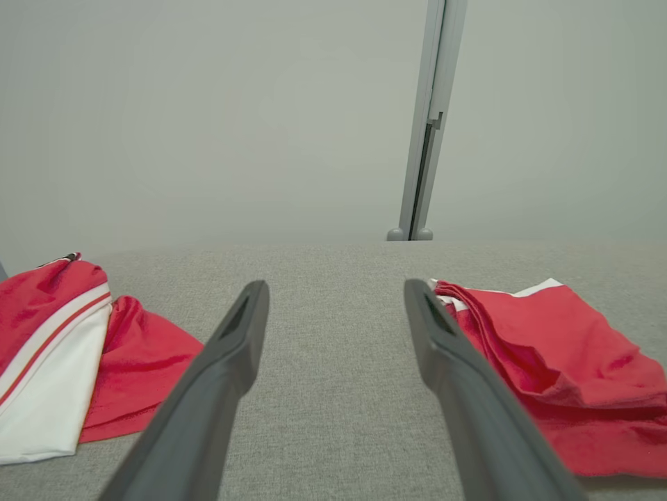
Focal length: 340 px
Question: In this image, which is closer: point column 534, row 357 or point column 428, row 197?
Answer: Point column 534, row 357.

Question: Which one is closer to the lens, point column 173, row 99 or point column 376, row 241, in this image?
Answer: Point column 173, row 99.

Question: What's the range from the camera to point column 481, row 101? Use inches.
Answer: 27.7 inches.

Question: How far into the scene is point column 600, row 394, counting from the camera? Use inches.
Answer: 7.2 inches.

